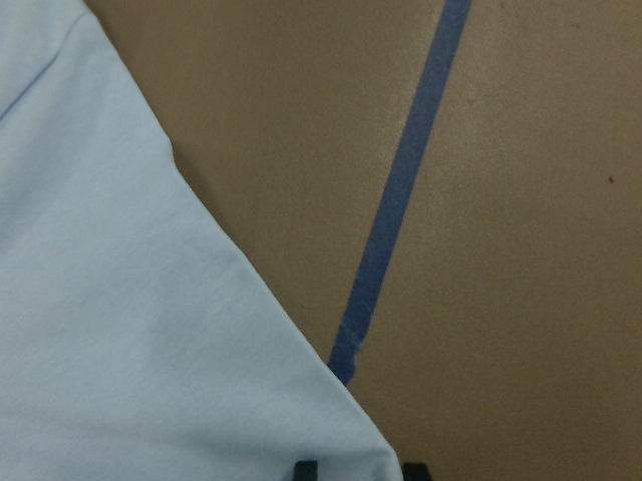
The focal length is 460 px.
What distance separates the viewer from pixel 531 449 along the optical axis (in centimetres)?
16.1

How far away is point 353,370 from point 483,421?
0.158ft

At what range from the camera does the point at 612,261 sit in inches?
6.77

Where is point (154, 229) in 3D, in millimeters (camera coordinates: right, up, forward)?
(-62, 3, 173)

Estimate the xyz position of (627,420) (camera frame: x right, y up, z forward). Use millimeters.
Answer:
(108, -64, 163)

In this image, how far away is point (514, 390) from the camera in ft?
0.54

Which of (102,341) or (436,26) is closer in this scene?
(102,341)

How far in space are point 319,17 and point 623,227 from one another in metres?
0.14

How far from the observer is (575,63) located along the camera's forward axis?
0.608ft

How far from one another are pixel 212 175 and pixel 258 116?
0.096 ft

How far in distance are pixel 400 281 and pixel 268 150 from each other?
0.231 feet

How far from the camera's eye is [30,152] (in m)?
0.18

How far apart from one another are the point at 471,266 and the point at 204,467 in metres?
0.12

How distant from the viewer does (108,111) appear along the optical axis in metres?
0.18

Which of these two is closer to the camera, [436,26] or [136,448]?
[136,448]

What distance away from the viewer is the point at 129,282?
16.9 centimetres

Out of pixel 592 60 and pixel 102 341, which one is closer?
pixel 102 341

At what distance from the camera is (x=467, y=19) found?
0.618ft

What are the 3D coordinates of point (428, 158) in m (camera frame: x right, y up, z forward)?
(0.041, 0.031, 0.178)

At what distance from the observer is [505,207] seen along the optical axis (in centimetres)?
17.5

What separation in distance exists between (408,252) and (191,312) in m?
0.08
